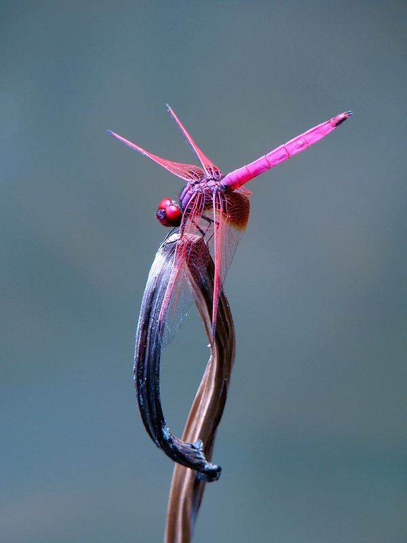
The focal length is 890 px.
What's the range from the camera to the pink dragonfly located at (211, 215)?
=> 13.6 cm
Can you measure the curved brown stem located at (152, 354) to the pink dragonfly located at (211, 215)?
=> 2.4 cm
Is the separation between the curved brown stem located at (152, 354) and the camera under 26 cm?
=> yes
